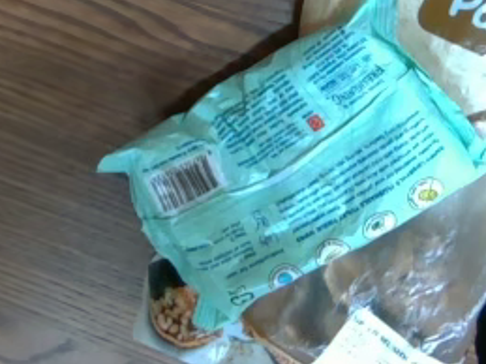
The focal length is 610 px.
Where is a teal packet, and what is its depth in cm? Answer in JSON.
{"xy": [325, 143], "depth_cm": 21.4}
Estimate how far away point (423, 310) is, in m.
0.219
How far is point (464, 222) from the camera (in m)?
0.215
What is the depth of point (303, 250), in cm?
21.6
